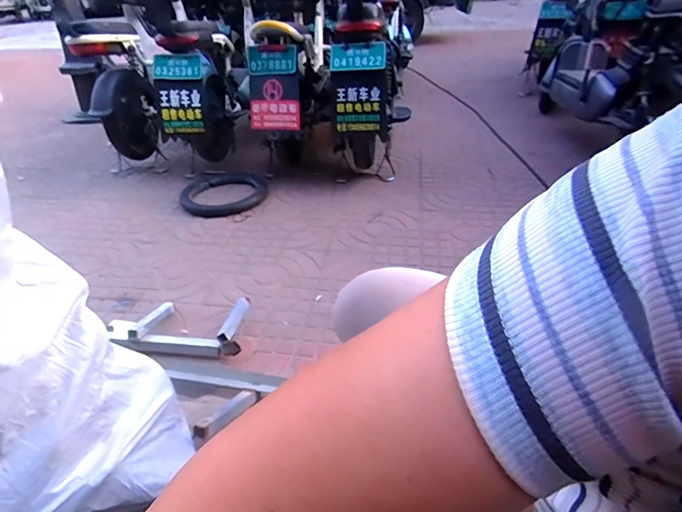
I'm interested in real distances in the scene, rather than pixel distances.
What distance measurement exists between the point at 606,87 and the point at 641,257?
2.060 m

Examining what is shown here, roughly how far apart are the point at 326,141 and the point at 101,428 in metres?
1.423

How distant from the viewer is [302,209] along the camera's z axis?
1.563 metres

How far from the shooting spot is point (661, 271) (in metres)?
0.110

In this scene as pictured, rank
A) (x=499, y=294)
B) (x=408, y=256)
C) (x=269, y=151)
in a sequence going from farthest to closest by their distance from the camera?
(x=269, y=151)
(x=408, y=256)
(x=499, y=294)

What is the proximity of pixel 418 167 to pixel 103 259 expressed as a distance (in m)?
1.329

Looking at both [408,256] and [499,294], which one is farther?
[408,256]

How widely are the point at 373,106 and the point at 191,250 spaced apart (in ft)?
2.647

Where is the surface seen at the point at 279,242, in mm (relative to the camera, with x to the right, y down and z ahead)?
(-207, -46, 1389)

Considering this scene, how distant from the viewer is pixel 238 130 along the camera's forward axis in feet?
6.011

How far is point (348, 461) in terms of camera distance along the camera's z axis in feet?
0.424

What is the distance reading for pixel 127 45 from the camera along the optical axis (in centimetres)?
176.9

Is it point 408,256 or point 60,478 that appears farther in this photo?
point 408,256

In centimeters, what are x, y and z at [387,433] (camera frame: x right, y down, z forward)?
(1.5, 5.6, 12.7)

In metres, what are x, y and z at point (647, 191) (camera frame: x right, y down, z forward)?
(0.085, -0.018, 0.116)

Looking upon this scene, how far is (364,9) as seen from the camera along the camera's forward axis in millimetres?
1387

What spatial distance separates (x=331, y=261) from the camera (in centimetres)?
129.6

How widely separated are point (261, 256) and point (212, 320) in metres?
0.296

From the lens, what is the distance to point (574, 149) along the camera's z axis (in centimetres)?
237.8

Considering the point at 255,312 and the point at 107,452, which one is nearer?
the point at 107,452

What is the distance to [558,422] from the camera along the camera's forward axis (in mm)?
116

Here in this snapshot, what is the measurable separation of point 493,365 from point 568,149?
257.4 centimetres

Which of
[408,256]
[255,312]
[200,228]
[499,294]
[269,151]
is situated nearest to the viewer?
[499,294]
